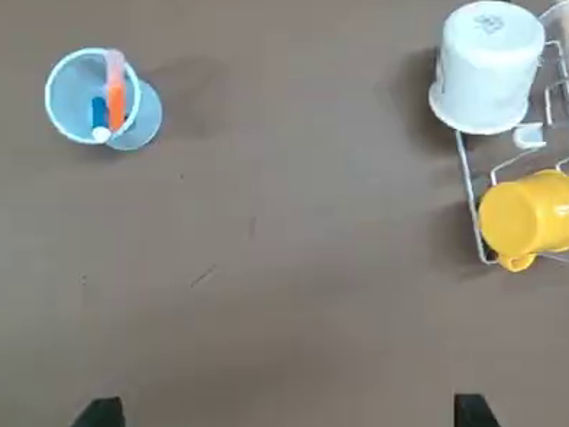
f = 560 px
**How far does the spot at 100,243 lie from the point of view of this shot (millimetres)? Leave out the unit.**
636

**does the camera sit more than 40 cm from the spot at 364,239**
yes

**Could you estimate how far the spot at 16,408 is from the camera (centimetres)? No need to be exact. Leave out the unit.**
65

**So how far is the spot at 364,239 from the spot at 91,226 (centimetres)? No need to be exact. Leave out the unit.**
30

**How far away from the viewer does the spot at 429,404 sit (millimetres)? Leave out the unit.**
617

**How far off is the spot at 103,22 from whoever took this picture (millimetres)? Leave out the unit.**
631

